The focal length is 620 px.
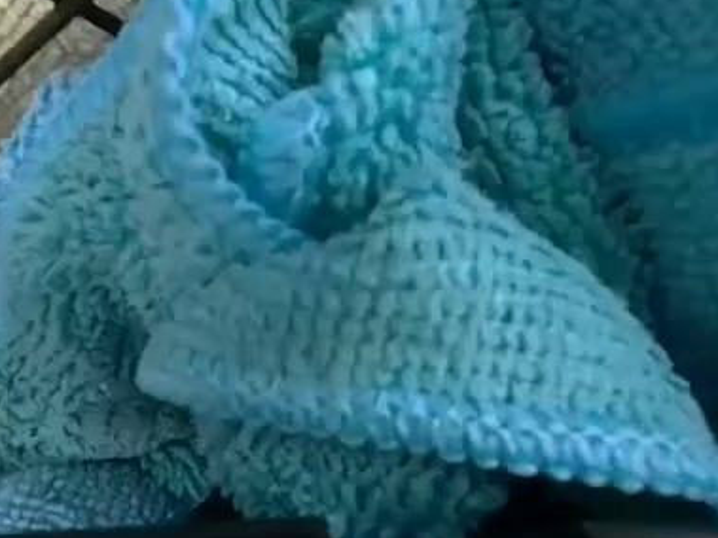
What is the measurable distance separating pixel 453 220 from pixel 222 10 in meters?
0.034

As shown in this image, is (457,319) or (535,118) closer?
(457,319)

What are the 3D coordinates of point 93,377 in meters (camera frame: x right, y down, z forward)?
(-0.038, 0.015, 0.083)

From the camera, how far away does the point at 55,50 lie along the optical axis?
125 millimetres

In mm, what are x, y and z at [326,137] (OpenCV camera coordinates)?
(-4, -14, 65)

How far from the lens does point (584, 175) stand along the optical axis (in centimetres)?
8.3

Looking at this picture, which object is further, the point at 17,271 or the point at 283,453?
the point at 17,271

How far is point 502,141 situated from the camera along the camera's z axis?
7.9 cm

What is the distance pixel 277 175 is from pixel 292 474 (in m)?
0.031

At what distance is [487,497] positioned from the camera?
0.056 meters

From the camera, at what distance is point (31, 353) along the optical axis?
8.4cm

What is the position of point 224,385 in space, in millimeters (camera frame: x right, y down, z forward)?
(-14, 12, 61)

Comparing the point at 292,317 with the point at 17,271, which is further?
the point at 17,271

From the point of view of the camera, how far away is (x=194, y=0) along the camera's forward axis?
0.064 metres

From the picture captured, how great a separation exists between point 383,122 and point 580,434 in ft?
0.119

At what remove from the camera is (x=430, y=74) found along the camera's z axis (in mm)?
69

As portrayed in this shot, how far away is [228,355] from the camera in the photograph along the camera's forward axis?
63mm

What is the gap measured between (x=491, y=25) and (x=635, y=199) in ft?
0.098

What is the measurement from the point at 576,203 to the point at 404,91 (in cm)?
2.9

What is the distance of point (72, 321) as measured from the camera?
0.270 ft
